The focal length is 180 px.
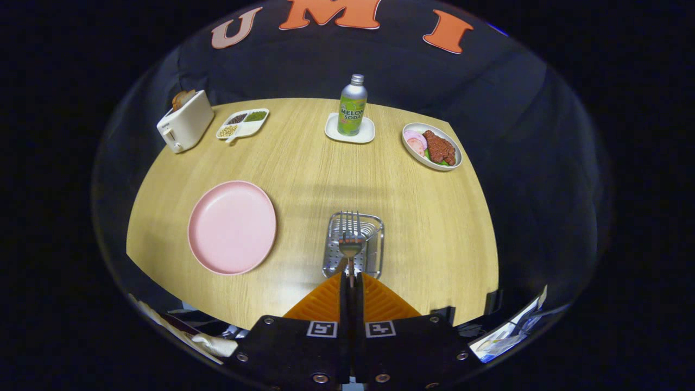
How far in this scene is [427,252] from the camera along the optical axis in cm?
31.0

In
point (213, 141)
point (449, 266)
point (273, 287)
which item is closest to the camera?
point (273, 287)

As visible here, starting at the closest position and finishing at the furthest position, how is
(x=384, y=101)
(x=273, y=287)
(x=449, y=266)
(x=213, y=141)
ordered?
(x=273, y=287) → (x=449, y=266) → (x=213, y=141) → (x=384, y=101)

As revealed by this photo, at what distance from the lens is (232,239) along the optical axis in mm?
272

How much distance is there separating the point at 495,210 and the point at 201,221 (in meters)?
1.016

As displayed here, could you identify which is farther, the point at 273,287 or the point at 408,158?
the point at 408,158

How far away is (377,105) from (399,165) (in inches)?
13.12

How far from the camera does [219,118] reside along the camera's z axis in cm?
43.7

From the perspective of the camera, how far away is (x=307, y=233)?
0.306 meters

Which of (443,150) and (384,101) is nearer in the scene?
(443,150)

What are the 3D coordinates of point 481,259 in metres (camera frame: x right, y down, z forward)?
(0.303, 0.150, 0.311)

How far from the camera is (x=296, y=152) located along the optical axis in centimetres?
39.6

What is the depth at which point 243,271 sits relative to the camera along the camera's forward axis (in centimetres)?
23.2

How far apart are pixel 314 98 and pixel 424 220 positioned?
586mm

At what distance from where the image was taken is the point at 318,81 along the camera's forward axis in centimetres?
50.5

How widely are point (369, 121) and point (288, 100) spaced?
321mm

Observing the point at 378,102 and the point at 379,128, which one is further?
the point at 378,102

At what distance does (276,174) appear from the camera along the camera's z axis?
14.12 inches

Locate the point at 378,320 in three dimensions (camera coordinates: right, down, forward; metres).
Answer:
(0.014, 0.071, 0.073)

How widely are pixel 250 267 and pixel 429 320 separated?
0.277 metres

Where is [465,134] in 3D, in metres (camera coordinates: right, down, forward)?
(0.522, -0.361, 0.636)

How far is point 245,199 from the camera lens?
31.2 centimetres

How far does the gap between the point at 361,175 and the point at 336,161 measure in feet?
0.230
